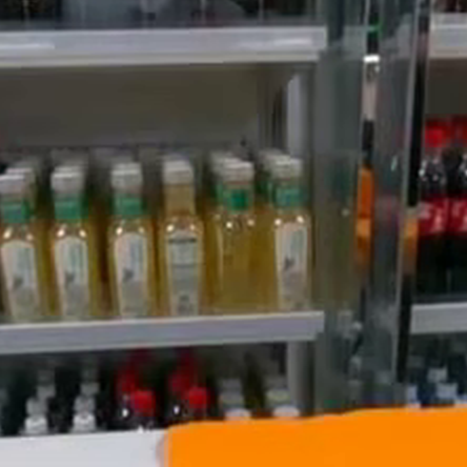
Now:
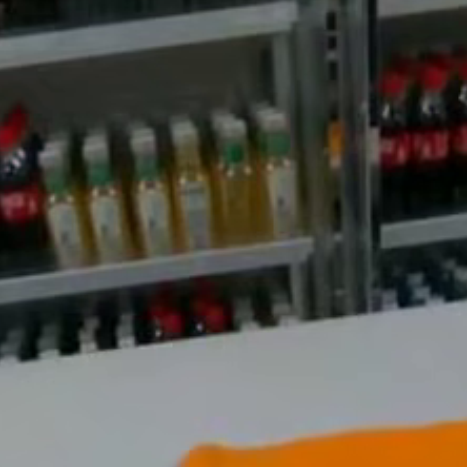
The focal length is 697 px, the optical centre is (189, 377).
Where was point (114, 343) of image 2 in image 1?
[69, 421]
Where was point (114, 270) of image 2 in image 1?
[80, 328]
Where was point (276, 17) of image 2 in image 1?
[302, 44]
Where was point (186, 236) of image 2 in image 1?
[169, 295]
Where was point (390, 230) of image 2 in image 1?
[421, 311]
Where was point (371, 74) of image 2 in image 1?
[414, 120]
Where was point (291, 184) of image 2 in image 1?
[302, 244]
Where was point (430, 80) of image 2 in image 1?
out of view
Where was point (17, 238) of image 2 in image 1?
out of view
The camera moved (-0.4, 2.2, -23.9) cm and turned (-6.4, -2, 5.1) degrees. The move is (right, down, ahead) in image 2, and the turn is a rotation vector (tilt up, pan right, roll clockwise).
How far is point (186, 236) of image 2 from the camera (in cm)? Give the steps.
Match in image 1: (169, 295)
Lens distortion: small
Without the rotation = (169, 295) rotated by (6.4, 2, -5.1) degrees = (182, 216)
Disparity in y = 216 - 236 = -20 px
Pixels from centre = 216 - 377 = -161 px
Depth = (focal length × move down - pixels from centre × move ahead) / disparity = (697 × 2.2 - (-161) × (-23.9)) / (-20) = (1533.4 - 3847.9) / (-20) = -2314.5 / (-20) = 115.7 cm
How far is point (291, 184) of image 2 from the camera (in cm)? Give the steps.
Match in image 1: (302, 244)
Lens distortion: small
Without the rotation = (302, 244) rotated by (6.4, 2, -5.1) degrees = (315, 149)
Disparity in y = 149 - 184 = -35 px
Pixels from centre = 149 - 377 = -228 px
Depth = (focal length × move down - pixels from centre × move ahead) / disparity = (697 × 2.2 - (-228) × (-23.9)) / (-35) = (1533.4 - 5449.2) / (-35) = -3915.8 / (-35) = 111.9 cm
